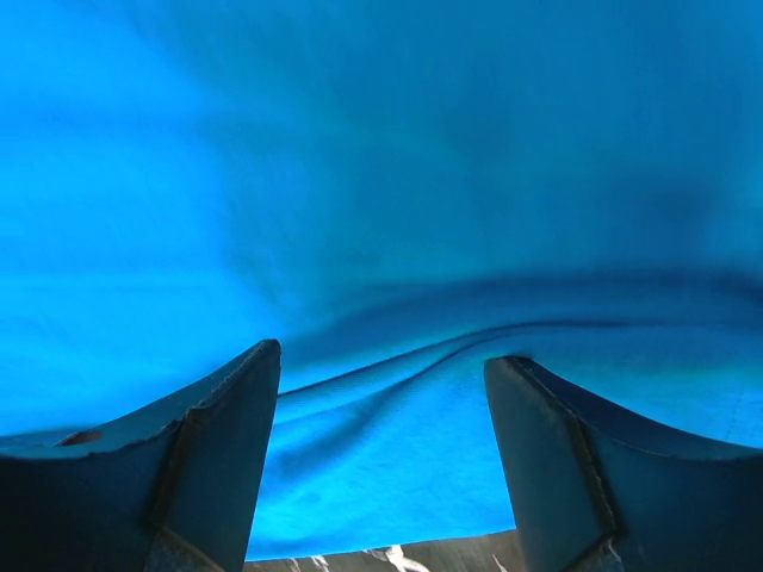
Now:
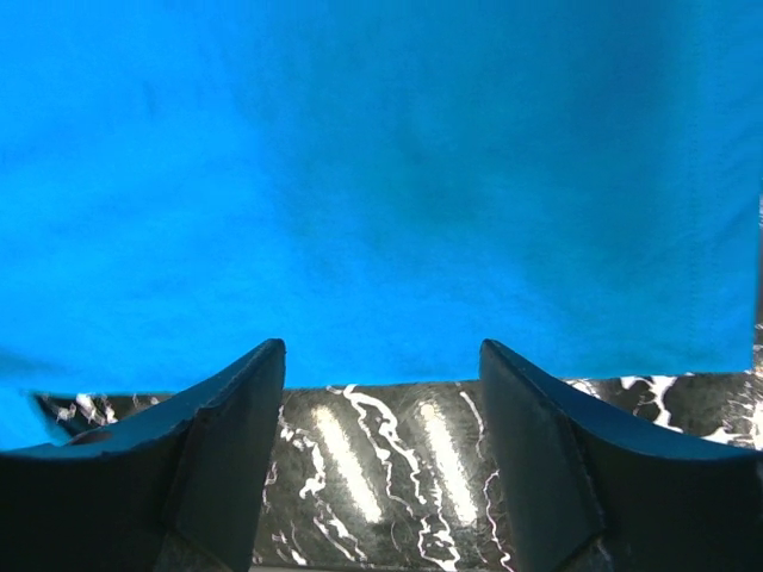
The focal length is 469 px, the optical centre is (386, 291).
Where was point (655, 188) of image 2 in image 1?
hidden
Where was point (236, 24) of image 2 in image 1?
[297, 309]
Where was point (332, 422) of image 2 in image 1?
out of view
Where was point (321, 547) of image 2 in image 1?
out of view
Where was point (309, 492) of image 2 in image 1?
out of view
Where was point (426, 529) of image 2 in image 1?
out of view
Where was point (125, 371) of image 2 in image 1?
hidden
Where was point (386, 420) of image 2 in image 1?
out of view
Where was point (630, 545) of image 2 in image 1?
on the gripper
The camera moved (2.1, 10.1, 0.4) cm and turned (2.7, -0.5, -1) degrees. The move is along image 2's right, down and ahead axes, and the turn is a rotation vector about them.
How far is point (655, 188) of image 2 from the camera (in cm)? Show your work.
In image 1: hidden, so can't triangulate
Depth by eye ~ 14.8 cm
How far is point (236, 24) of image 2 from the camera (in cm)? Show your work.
In image 1: (297, 309)
Lens distortion: small
Corrected for the turn = (297, 309) rotated by (-2.7, 0.5, 1) degrees = (300, 330)
Shift in y = 330 - 24 = 306 px
Pixels from centre = 330 - 291 = 39 px
Depth = (focal length * move down - pixels from centre * move ahead) / shift = (469 * 10.1 - 39 * 0.4) / 306 = (4736.9 - 15.6) / 306 = 4721.3 / 306 = 15.4 cm
